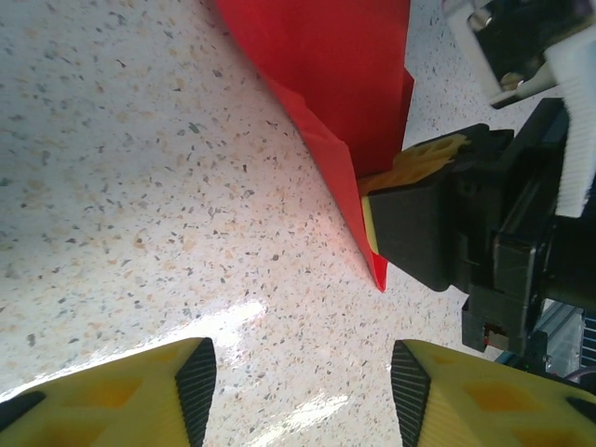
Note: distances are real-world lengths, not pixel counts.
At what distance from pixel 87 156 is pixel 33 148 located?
0.015 m

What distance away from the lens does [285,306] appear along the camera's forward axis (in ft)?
0.636

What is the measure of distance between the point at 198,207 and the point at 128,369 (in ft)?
0.304

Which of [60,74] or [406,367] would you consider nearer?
[406,367]

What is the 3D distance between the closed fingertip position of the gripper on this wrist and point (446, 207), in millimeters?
83

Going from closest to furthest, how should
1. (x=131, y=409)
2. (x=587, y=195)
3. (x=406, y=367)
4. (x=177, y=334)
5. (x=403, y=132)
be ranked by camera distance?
(x=131, y=409) → (x=406, y=367) → (x=587, y=195) → (x=177, y=334) → (x=403, y=132)

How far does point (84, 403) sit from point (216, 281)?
104mm

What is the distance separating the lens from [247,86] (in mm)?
165

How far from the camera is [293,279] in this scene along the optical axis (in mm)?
196

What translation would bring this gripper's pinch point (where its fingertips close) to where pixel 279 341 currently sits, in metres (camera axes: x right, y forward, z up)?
(-0.011, 0.101, -0.029)

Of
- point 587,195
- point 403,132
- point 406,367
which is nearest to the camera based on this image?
point 406,367

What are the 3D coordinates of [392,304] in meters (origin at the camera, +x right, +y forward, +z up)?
(0.067, 0.257, -0.058)

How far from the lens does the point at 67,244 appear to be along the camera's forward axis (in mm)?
127

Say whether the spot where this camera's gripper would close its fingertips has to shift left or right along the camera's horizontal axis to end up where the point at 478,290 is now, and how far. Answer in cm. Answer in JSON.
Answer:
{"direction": "right", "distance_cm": 6.1}

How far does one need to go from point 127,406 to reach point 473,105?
0.325 metres

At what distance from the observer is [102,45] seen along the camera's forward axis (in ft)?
0.417

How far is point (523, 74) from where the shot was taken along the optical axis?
4.04 inches

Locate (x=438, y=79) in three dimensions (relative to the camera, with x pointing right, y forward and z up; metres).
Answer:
(0.103, 0.263, 0.105)

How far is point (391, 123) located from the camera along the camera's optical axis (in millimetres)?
197

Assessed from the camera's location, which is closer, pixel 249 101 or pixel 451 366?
pixel 451 366

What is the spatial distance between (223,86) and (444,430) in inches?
5.80

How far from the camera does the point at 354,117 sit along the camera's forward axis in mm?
194

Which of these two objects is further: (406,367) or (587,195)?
(587,195)

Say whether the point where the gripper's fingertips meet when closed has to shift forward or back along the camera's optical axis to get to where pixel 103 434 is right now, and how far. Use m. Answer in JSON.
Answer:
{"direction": "back", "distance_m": 0.039}

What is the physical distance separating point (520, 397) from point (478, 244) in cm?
8.5

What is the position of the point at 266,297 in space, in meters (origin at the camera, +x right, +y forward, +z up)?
(-0.016, 0.186, -0.038)

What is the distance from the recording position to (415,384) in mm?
75
